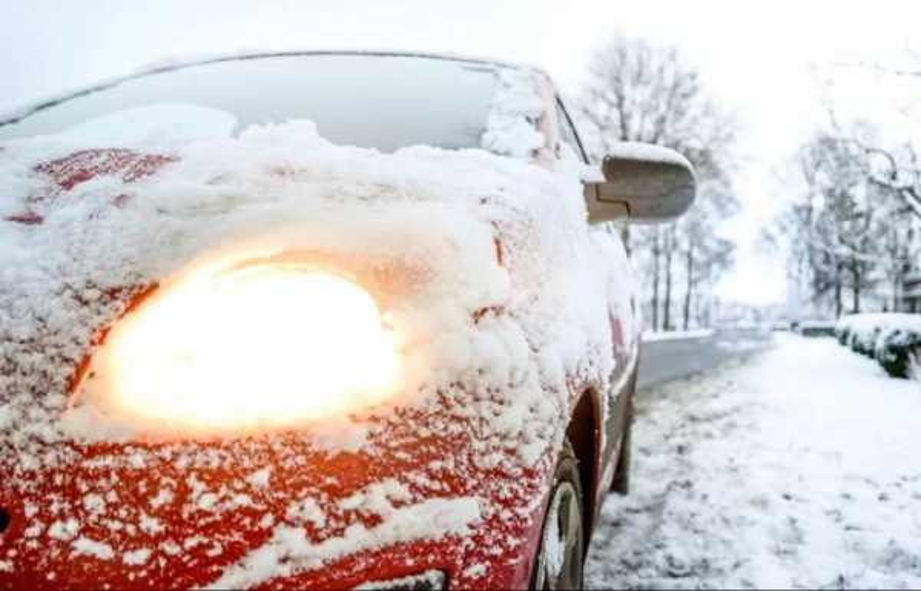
What's the distance from my viewpoint to the headlight lens (meters)? Reply in plain English.
It's about 1.55 m away.
